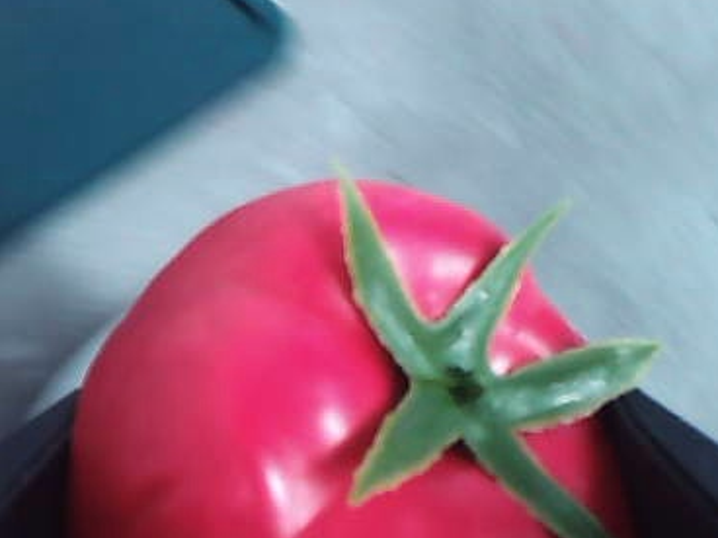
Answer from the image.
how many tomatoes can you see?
just one
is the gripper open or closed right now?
it's open, with its dark fingers spread to either side of the tomato.
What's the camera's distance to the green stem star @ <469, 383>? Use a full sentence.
Measured from the camera, the green stem star @ <469, 383> is 3.9 inches away.
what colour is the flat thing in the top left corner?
it's a dark teal blue.
